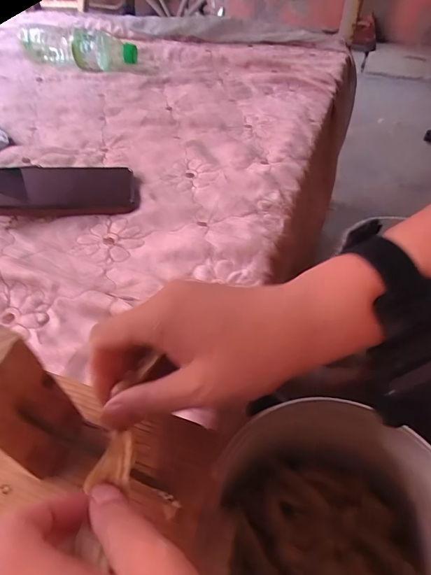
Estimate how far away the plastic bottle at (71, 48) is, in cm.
72.1
